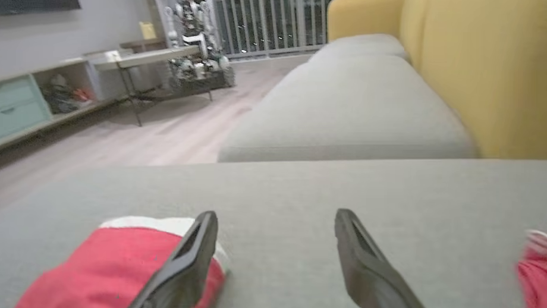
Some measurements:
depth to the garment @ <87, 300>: 18 centimetres
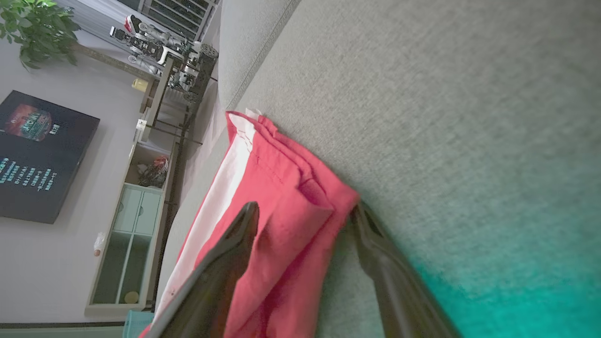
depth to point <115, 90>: 277 centimetres
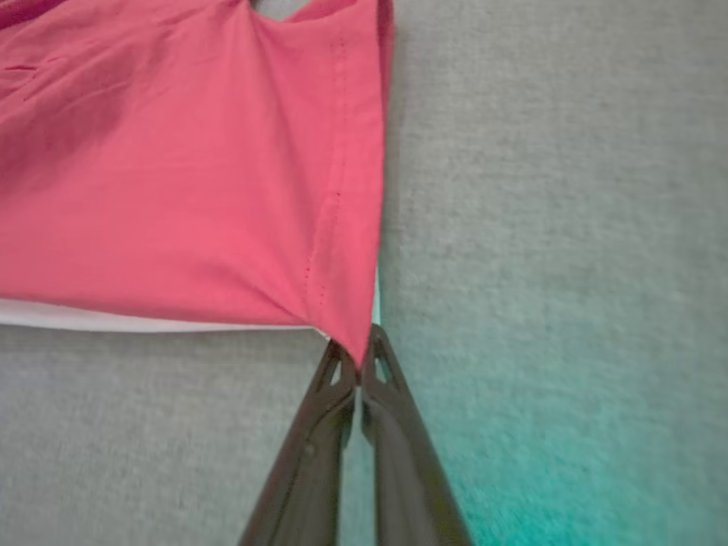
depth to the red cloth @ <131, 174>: 16 centimetres
